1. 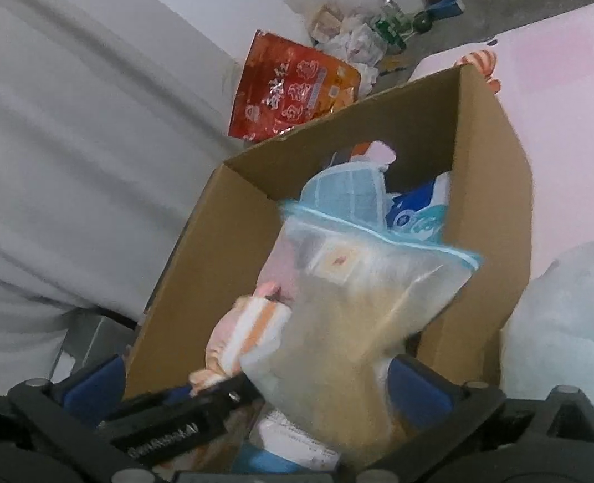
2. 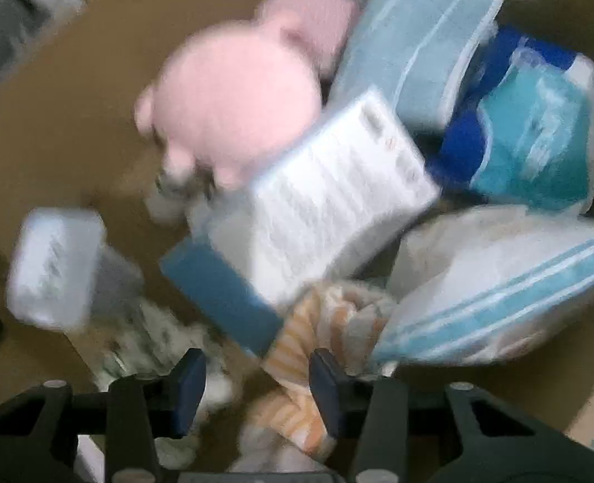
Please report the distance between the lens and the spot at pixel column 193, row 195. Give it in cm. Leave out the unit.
21.8
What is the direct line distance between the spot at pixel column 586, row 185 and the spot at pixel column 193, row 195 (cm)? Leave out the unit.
20.1
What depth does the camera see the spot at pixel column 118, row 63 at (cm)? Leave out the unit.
20.2
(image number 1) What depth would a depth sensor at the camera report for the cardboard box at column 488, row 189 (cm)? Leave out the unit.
21.1
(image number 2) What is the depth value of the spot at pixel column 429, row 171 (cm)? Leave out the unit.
19.4
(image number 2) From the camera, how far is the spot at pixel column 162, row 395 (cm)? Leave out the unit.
9.0
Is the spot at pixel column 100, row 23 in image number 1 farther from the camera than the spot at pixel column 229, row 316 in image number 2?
yes
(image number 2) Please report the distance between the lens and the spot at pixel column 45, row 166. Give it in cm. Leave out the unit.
20.0
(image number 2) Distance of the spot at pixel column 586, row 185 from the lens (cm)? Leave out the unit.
15.7
